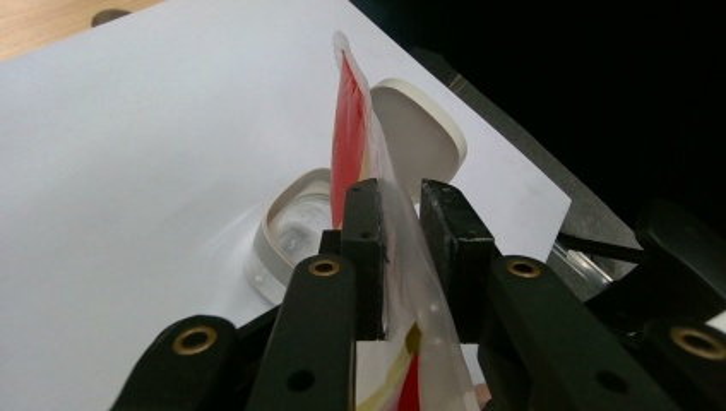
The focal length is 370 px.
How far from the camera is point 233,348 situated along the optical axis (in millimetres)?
60

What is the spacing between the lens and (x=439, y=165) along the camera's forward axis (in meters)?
0.222

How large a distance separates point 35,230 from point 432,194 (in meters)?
0.302

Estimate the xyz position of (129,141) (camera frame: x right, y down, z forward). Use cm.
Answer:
(-20.0, -5.5, 31.6)

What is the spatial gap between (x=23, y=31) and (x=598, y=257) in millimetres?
1658

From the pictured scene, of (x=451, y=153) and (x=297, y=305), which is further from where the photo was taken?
(x=451, y=153)

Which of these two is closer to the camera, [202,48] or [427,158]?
[427,158]

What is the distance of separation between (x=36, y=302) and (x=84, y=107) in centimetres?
16.4

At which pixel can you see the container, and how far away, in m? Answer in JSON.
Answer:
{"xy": [286, 235], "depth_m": 0.247}

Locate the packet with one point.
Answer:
(357, 161)

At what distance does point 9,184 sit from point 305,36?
0.316 meters

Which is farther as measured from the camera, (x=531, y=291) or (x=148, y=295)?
(x=148, y=295)

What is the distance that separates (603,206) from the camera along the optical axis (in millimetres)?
1561

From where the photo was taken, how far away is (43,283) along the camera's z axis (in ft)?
0.831

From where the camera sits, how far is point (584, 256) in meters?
1.400

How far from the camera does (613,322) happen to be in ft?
1.647

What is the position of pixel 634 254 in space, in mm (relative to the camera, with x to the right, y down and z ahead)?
(923, 166, 1256)

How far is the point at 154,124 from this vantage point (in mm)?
330

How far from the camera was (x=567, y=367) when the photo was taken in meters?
0.050
